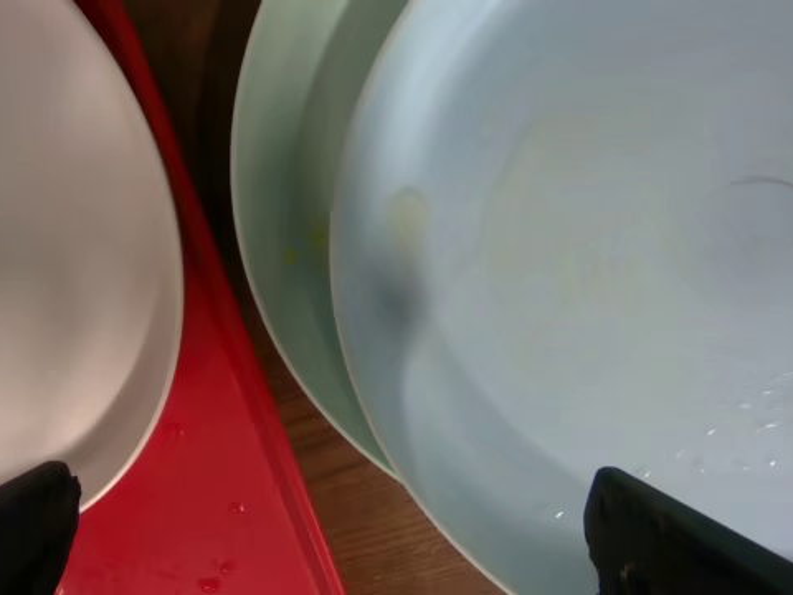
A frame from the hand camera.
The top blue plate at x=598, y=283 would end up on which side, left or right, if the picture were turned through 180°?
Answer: Left.
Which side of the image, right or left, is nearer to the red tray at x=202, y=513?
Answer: Left.
